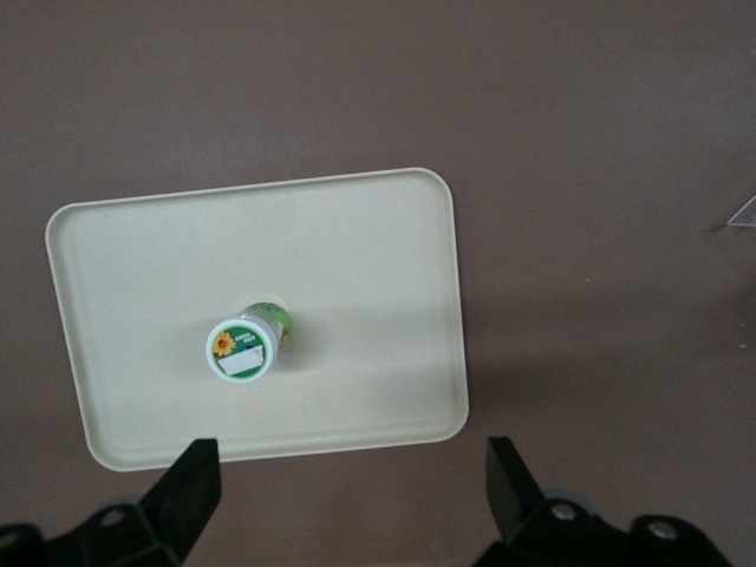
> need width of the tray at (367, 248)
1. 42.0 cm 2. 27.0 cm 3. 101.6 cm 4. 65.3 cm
2. 27.0 cm
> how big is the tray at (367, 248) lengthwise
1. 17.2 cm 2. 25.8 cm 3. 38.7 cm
3. 38.7 cm
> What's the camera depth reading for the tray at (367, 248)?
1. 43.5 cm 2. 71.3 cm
1. 43.5 cm
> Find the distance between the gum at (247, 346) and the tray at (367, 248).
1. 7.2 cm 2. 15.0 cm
2. 15.0 cm
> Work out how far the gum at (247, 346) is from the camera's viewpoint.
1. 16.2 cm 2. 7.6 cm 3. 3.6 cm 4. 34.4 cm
4. 34.4 cm
